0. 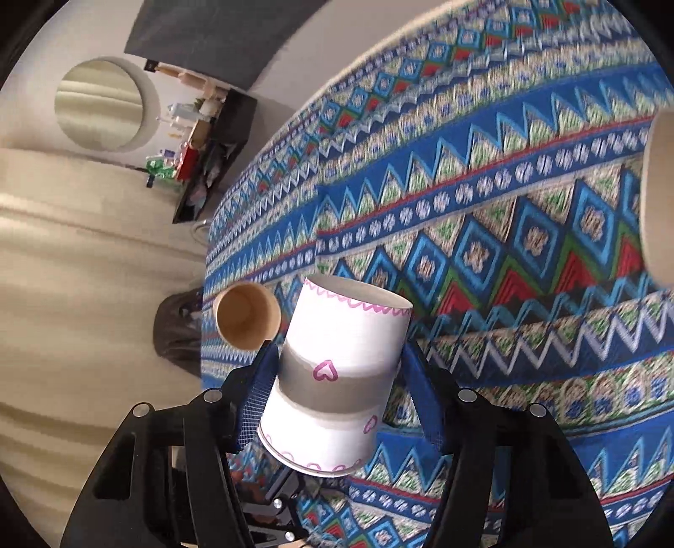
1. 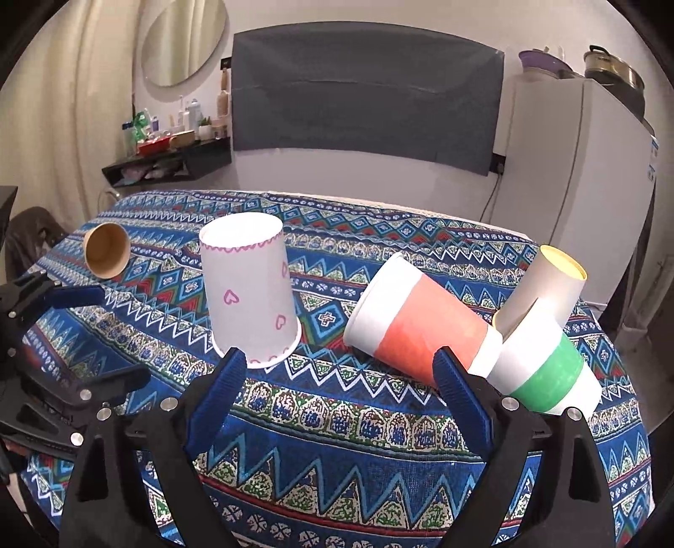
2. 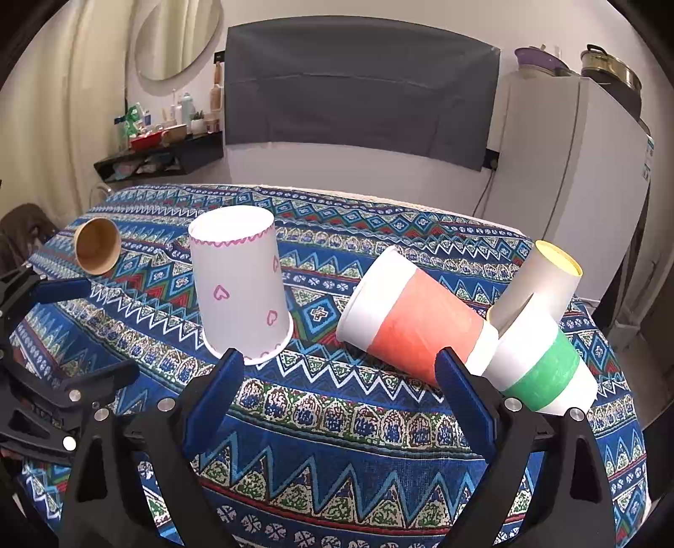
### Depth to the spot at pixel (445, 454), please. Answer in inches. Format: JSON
{"estimate_in": 4.8}

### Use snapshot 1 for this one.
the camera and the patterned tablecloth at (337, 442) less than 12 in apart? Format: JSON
{"estimate": true}

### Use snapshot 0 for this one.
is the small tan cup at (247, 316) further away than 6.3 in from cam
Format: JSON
{"estimate": true}

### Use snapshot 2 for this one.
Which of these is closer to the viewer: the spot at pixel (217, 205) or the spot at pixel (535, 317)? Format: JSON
{"estimate": "spot at pixel (535, 317)"}

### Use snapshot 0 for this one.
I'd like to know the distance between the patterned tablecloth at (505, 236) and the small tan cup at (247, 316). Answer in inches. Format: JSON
{"estimate_in": 11.1}

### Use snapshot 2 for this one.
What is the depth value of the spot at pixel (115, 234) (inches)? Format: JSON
{"estimate_in": 9.5}

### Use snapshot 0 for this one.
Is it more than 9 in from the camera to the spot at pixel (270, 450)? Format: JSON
{"estimate": false}

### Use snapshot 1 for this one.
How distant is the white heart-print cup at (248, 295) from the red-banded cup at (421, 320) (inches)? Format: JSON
{"estimate_in": 3.9}

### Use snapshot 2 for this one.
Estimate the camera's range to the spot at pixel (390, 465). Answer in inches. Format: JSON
{"estimate_in": 4.7}

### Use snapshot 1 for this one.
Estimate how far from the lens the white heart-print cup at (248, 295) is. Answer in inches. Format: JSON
{"estimate_in": 5.7}

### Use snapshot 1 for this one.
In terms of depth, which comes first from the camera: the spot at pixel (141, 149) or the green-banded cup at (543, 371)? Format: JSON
{"estimate": "green-banded cup at (543, 371)"}

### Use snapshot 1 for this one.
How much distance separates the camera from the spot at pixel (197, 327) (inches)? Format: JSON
{"estimate_in": 7.8}

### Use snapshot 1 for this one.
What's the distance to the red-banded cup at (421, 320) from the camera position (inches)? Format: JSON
{"estimate_in": 5.5}

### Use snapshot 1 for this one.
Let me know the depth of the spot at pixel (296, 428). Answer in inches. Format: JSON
{"estimate_in": 5.5}

